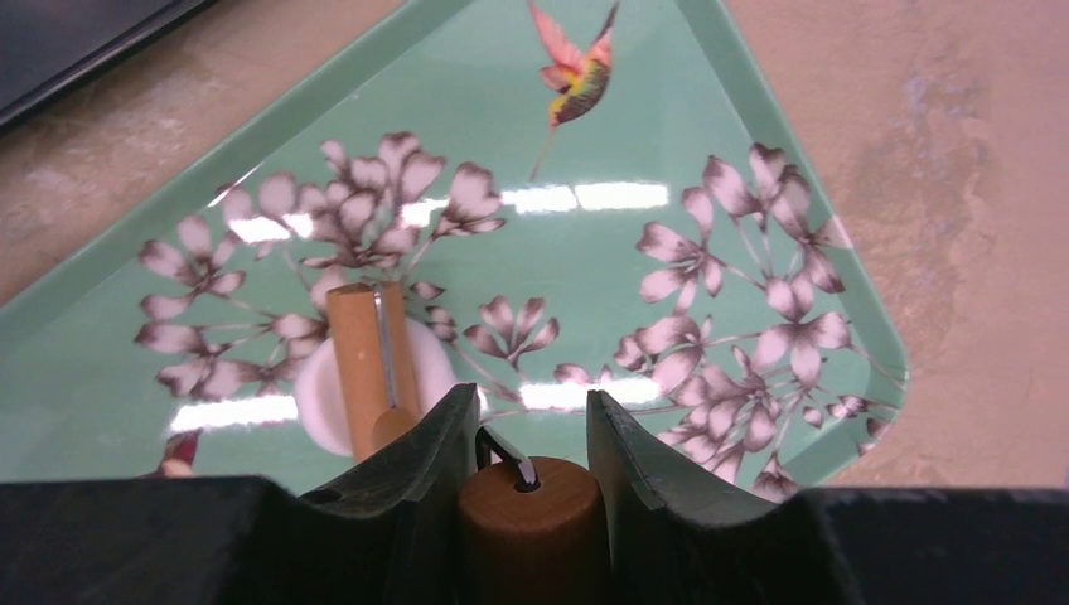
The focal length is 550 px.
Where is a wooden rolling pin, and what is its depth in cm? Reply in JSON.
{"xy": [366, 308], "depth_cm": 22.1}
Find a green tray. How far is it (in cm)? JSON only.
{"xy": [647, 274], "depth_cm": 26.7}
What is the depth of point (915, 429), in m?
0.31
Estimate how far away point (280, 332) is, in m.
0.25
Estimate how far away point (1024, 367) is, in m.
0.31
